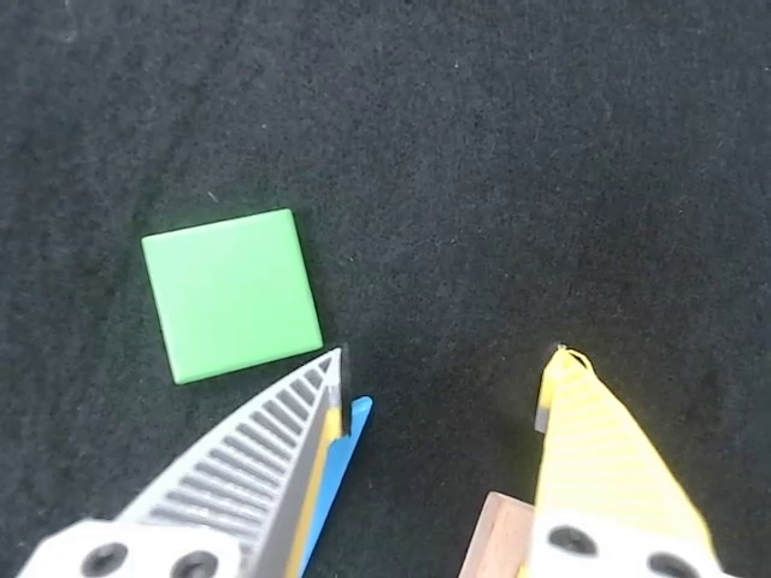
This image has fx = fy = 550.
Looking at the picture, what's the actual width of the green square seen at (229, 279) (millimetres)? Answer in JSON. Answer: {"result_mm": 34}
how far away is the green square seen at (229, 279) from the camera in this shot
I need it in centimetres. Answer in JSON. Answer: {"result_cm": 12.6}
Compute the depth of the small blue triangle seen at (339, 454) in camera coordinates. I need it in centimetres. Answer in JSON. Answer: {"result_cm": 13.0}
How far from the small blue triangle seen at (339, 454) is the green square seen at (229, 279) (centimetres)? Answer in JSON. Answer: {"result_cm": 4.9}
